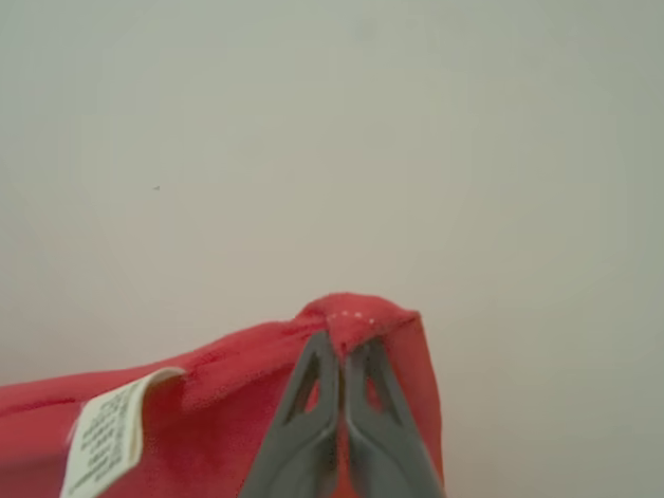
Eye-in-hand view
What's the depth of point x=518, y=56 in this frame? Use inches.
7.4 inches
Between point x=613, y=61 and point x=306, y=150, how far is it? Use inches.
4.7 inches
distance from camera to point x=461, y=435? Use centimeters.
23.1 centimeters
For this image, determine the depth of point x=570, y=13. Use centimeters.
18.3 centimeters
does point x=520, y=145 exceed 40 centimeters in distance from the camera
No
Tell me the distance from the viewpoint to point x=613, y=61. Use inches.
7.1 inches
